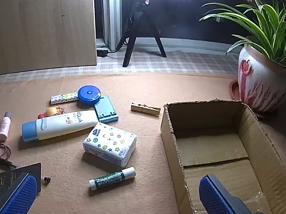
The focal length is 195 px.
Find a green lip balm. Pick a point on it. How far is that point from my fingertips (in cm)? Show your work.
Where the fingertips would meet: pixel (118, 172), depth ≈ 12.9 cm
Green lip balm: pixel (112, 178), depth ≈ 27.7 cm
Ahead = object depth − fingertip depth = 27.7 − 12.9 = 14.8 cm
Right of the fingertips ≈ -0.8 cm
Down from the fingertips ≈ 5.1 cm
Straight-line distance = √(ahead² + right² + down²) = √(14.8² + (-0.8)² + 5.1²) = 15.7 cm
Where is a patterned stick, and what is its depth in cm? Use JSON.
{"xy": [63, 98], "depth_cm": 42.1}
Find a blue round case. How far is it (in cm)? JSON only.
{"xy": [88, 93], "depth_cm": 41.3}
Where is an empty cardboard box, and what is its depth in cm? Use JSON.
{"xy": [179, 168], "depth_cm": 23.6}
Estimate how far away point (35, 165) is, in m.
0.302
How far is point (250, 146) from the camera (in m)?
0.296
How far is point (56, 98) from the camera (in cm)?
41.9
